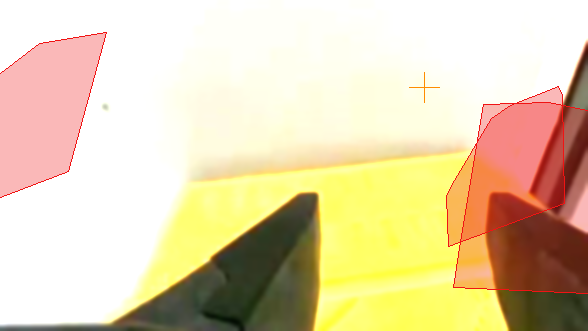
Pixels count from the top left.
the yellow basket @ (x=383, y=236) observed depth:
12.7 centimetres.
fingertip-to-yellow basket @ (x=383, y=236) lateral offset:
0.3 centimetres to the left.
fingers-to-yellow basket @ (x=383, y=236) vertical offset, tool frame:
1.2 centimetres down.
